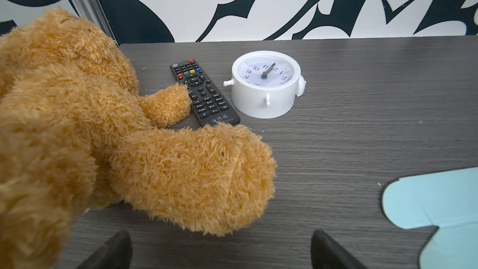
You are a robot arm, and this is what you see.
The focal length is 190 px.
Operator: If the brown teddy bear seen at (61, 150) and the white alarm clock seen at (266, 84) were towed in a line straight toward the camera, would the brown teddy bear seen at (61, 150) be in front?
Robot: Yes
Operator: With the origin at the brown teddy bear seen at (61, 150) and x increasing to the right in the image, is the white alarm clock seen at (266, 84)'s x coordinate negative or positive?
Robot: Positive
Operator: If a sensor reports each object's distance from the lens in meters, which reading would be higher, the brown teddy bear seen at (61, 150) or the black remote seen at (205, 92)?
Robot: The black remote
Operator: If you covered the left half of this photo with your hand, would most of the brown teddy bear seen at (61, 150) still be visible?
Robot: No
